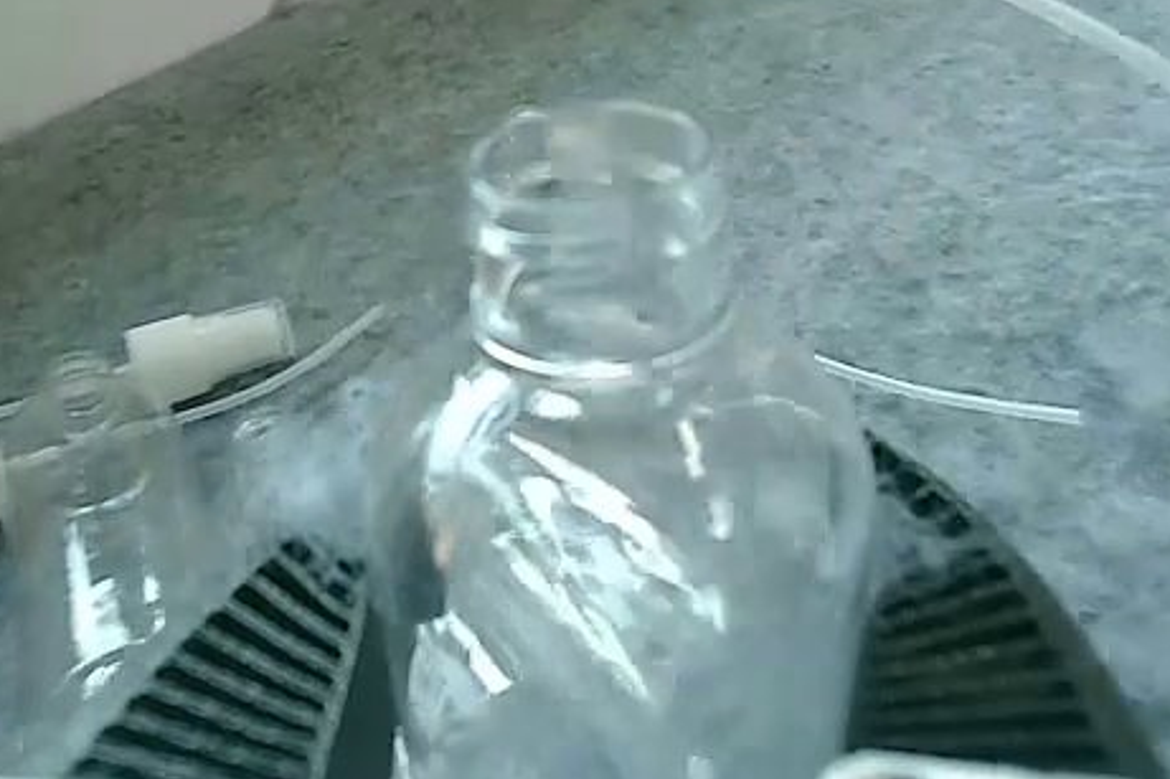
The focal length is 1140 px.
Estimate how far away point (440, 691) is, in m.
0.11
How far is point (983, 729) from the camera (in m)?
0.09
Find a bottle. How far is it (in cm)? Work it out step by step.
Location: (625, 521)
Endpoints: (376, 504), (874, 504)
Size in pixels = 874 − 376 = 498 px
Actual size ≈ 4.8 cm
Distance from the camera = focal length × actual size ÷ size in pixels = 1140 × 4.8 ÷ 498 = 11.0 cm
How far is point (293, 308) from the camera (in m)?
0.33
